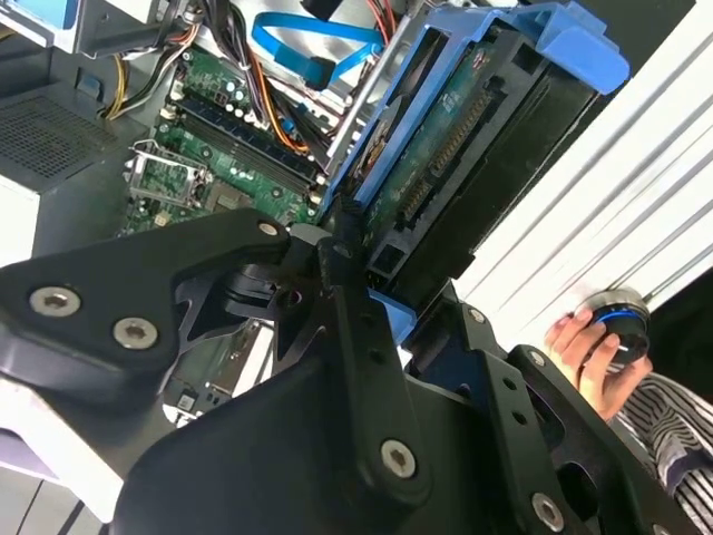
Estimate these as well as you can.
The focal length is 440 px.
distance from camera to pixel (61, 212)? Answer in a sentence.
It's roughly 33.6 cm from the lens.
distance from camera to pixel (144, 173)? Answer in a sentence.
It's roughly 43.6 cm from the lens.
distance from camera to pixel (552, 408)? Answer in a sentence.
It's roughly 10.8 cm from the lens.
